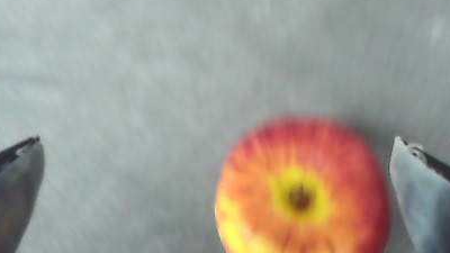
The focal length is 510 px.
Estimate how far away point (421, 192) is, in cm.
11.7
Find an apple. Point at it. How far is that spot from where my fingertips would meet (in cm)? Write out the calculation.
Where the fingertips would meet: pixel (228, 151), depth ≈ 13.4 cm
Apple: pixel (304, 209), depth ≈ 18.4 cm
Forward = object depth - fingertip depth = 18.4 - 13.4 = 5.0 cm
Right of the fingertips ≈ 2.7 cm
Down from the fingertips ≈ 3.1 cm
Total distance = √(forward² + right² + down²) = √(5.0² + 2.7² + 3.1²) = 6.5 cm
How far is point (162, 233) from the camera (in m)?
0.256
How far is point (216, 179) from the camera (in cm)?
26.3
